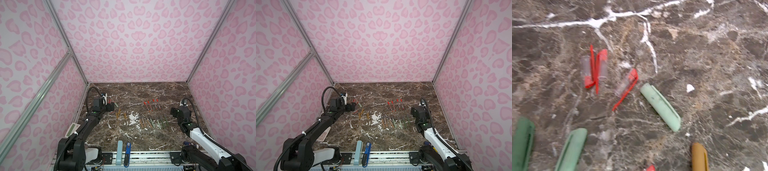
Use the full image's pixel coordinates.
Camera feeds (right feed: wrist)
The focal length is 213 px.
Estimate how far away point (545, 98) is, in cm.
23.5
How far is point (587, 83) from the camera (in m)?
0.239
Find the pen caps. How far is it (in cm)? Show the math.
Location: (660, 107)
Endpoints: (644, 84), (680, 128)
Span in pixels = √((680 - 644)² + (128 - 84)²) = 57 px
True span ≈ 6.0 cm
Depth = focal length × true span / span in pixels = 213 × 6.0 / 57 = 22.4 cm
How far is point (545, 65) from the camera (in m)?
0.249
